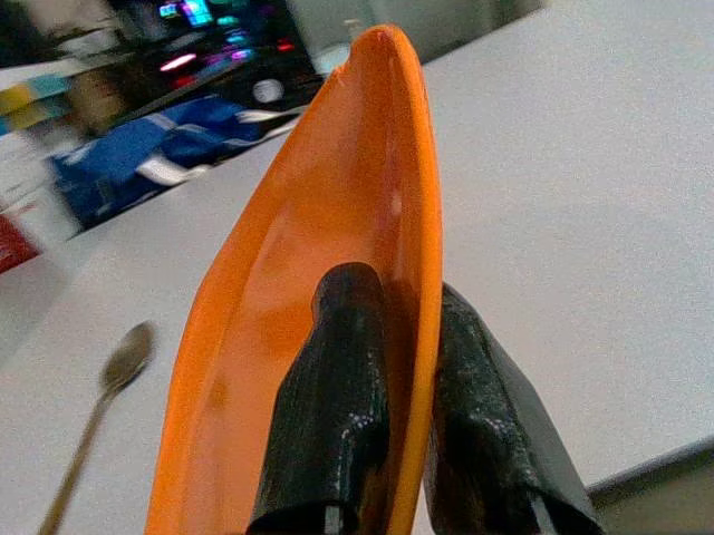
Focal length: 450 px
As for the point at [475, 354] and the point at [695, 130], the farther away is the point at [695, 130].
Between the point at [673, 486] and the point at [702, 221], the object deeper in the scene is the point at [702, 221].
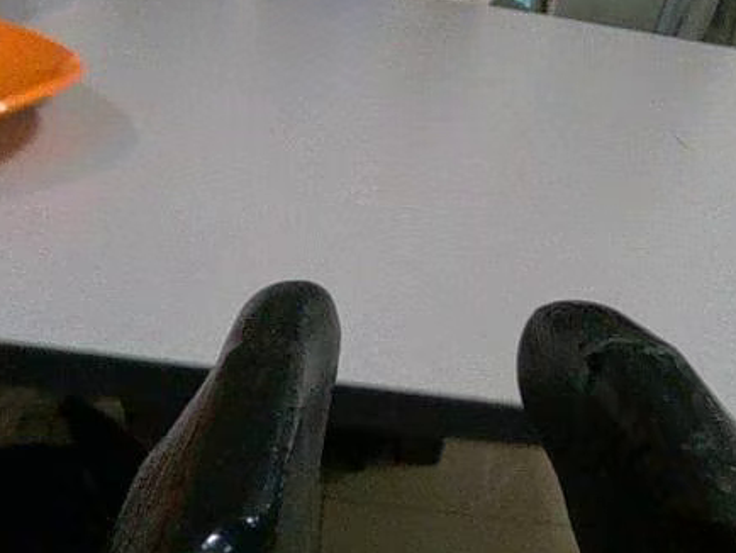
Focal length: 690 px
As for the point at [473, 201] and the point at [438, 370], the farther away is the point at [473, 201].
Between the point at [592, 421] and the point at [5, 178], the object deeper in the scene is the point at [5, 178].
